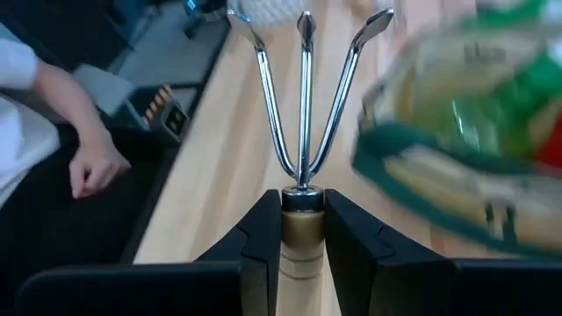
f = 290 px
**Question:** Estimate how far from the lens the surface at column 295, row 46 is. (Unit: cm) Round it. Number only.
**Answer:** 48

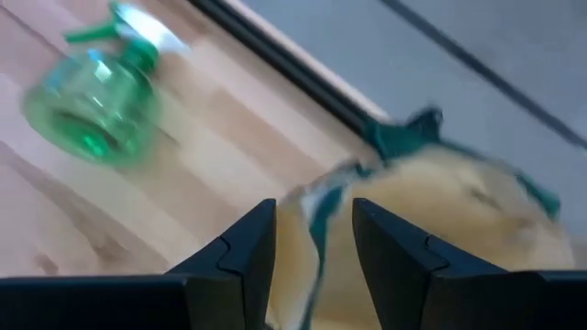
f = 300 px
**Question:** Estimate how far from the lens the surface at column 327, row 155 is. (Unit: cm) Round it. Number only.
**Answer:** 31

